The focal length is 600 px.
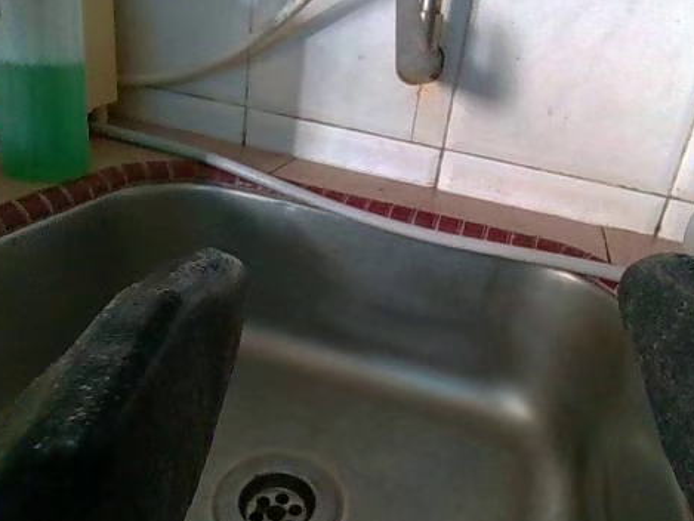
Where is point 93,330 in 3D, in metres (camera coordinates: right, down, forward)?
(-0.029, 0.008, 0.071)

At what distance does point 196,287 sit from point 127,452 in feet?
0.085

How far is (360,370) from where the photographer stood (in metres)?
0.509

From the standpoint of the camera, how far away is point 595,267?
1.351 ft

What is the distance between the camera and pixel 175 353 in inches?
2.81

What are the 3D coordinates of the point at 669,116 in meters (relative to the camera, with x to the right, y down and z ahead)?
(0.260, -0.116, 0.456)

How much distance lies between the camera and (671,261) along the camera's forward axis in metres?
0.091

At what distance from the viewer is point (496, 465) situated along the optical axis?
44.4 cm

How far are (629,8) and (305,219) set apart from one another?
303mm

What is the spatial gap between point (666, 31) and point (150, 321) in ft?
1.607

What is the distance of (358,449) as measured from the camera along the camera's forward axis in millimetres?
455

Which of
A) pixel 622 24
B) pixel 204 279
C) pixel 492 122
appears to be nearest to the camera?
pixel 204 279

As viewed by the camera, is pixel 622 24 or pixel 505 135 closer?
pixel 622 24

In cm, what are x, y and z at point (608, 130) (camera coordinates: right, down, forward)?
(21.7, -10.8, 47.4)

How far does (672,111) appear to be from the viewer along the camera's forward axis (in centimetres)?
45.5

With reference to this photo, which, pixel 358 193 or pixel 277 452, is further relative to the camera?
pixel 358 193

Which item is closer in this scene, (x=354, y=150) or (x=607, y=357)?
(x=607, y=357)

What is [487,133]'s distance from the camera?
0.504m

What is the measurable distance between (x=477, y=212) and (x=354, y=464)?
0.734 ft

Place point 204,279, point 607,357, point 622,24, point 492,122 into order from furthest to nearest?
point 492,122 → point 622,24 → point 607,357 → point 204,279

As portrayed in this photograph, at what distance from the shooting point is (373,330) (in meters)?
0.500

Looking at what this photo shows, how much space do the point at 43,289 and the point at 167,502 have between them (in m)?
0.393

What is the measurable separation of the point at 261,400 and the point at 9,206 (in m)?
0.230
